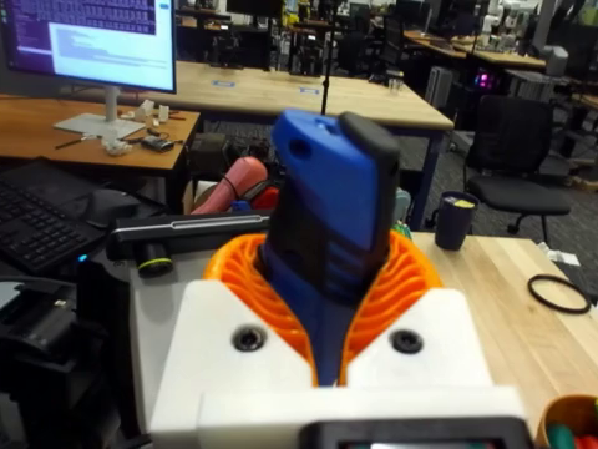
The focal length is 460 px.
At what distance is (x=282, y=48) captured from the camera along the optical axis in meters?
4.04

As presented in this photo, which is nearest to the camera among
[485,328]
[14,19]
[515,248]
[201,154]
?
[485,328]

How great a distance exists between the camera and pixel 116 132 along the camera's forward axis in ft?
5.25

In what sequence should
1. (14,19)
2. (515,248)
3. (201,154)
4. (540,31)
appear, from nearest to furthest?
(515,248)
(14,19)
(201,154)
(540,31)

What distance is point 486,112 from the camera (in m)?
2.60

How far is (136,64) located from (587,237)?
3010 mm

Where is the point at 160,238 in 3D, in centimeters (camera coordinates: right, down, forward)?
(-8.3, 0.9, 27.6)

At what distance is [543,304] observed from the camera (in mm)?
781

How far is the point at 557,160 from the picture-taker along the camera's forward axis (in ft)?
13.61

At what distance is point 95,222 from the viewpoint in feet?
2.80

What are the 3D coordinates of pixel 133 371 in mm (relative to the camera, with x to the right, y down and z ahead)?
(-100, 89, 281)

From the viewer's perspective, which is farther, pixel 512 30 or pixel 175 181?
pixel 512 30

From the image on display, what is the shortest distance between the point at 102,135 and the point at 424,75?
15.527 ft

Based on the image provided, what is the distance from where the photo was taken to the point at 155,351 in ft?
0.88

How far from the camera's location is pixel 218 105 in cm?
210.9

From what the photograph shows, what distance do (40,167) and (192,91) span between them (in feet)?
4.39

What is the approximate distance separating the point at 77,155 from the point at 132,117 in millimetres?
397

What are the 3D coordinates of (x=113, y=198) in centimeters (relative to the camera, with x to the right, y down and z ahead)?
(-36.5, -5.1, 91.4)

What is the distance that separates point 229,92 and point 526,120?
1715 millimetres

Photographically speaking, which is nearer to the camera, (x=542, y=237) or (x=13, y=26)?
(x=13, y=26)

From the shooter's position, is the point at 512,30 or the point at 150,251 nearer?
the point at 150,251

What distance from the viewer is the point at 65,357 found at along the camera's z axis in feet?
1.11

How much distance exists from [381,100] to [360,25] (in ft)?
10.43
